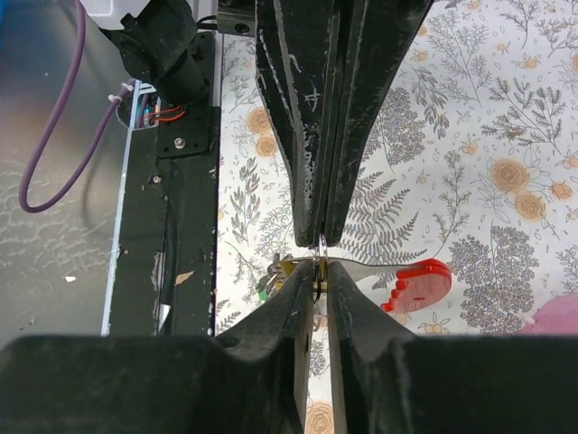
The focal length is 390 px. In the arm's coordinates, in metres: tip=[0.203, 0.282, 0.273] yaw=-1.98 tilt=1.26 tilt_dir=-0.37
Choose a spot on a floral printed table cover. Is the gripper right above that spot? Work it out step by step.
Floral printed table cover: pixel (529, 183)
Where the gripper would land: (359, 335)
Gap right in the picture ~ 0.193 m
Gap up in the picture ~ 0.157 m
Picture right, in the arm's axes = (cos(yaw), sin(yaw)) = (cos(-1.98), sin(-1.98)) = (-0.398, -0.917)
Picture up, in the arm's axes = (-sin(yaw), cos(yaw)) = (0.917, -0.398)
Move = gap right * picture right + gap up * picture up = 0.193 * (-0.398, -0.917) + 0.157 * (0.917, -0.398) = (0.067, -0.239) m
New position = tip + move = (0.203, 0.282) + (0.067, -0.239) = (0.270, 0.043) m
Distance to move = sqrt(0.067**2 + (-0.239)**2) = 0.248 m
Lined up (within 0.02 m)? 0.248 >= 0.02, so no
